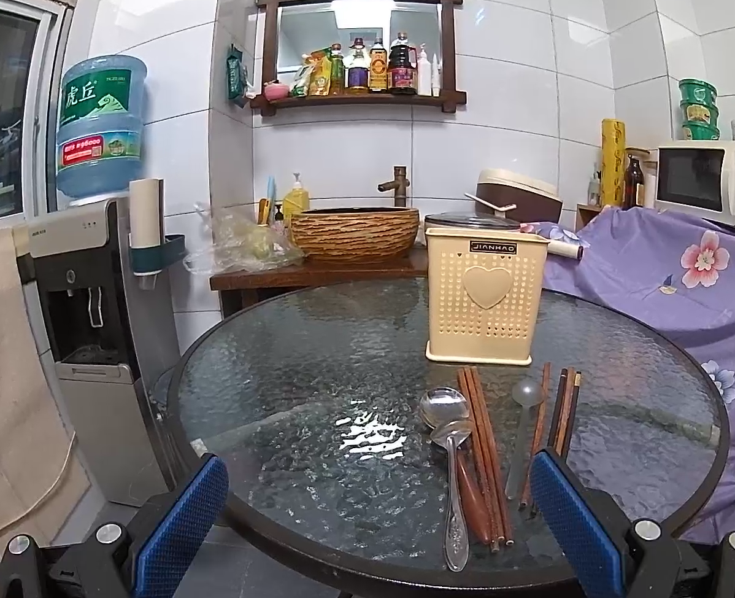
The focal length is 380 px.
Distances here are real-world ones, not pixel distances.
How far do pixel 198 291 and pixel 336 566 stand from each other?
101.6 cm

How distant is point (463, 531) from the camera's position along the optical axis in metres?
0.199

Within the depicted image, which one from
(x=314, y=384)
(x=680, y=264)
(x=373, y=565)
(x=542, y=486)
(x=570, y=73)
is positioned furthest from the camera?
(x=570, y=73)

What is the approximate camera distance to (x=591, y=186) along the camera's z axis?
131.3cm

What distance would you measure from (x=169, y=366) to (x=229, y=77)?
0.916 meters

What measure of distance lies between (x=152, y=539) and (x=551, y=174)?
1.599 metres

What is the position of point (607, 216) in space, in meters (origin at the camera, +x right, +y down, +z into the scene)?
(0.835, -0.317, 1.112)

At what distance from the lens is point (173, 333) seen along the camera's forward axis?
3.486ft

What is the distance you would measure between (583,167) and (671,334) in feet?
3.097

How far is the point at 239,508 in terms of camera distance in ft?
0.744

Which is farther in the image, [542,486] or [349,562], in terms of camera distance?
[349,562]

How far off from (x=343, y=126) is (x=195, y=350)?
1084mm

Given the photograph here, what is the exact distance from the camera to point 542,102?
49.21 inches

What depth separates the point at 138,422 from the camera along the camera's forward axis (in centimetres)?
84.8

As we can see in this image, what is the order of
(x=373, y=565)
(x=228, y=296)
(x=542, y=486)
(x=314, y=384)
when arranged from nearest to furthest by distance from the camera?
(x=542, y=486), (x=373, y=565), (x=314, y=384), (x=228, y=296)

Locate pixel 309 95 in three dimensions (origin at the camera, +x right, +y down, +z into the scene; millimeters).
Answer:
(-207, -726, 1187)

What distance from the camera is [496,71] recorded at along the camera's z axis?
122.6 cm

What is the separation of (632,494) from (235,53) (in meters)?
1.380

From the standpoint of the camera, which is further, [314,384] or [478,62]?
[478,62]

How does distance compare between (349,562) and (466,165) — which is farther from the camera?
(466,165)

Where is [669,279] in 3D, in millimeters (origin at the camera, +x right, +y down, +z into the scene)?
(798, -80, 767)

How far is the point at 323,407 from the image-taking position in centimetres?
36.5

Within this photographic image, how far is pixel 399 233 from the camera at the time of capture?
103.1 centimetres
